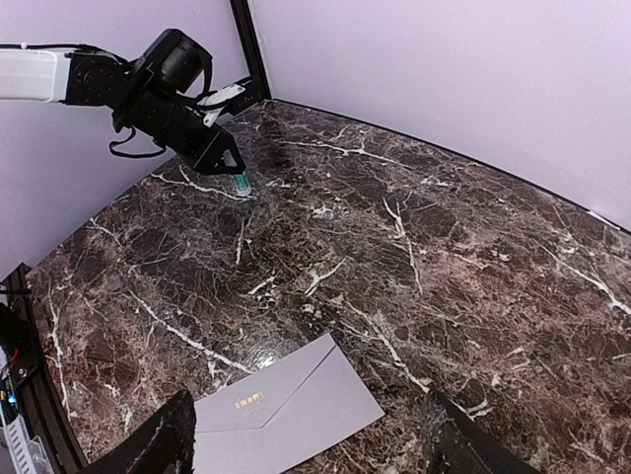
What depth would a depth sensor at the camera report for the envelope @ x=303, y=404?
about 30.7 cm
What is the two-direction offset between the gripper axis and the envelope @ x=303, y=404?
left 0.4 cm, down 19.4 cm
